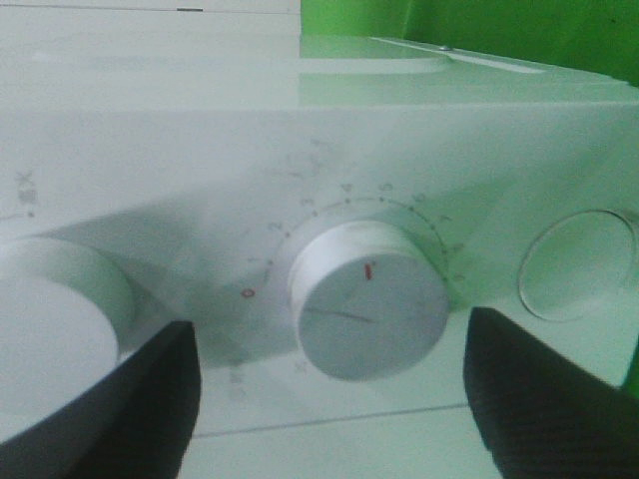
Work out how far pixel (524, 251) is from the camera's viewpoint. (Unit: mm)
Depth: 127 mm.
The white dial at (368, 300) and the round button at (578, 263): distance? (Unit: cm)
Roughly 6.0 cm in a straight line.
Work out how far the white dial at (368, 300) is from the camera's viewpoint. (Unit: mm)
Looks like 110 mm.
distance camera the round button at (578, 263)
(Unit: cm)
About 13.0 cm from the camera.
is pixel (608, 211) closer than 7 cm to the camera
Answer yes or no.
No.
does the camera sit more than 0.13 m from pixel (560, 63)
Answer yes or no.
Yes.
